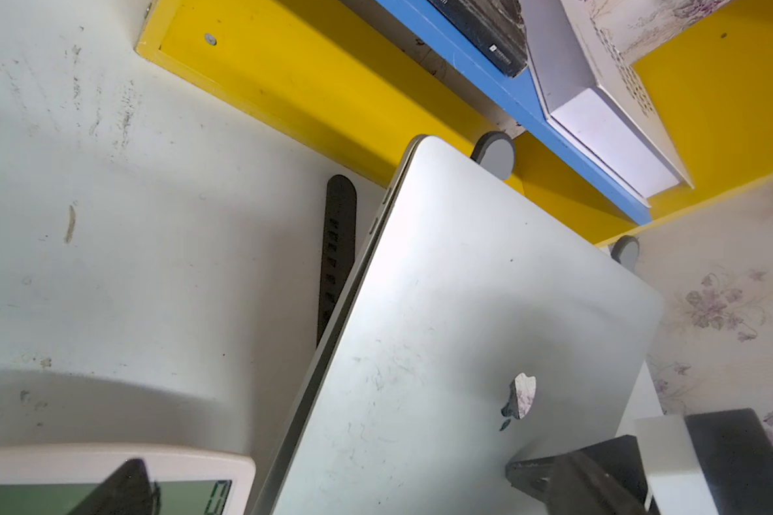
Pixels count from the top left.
the black stand strip at pixel x=338, y=248 left or right of hand: left
the small dark apple logo at pixel x=519, y=404 lateral displacement: 10.3 centimetres to the right
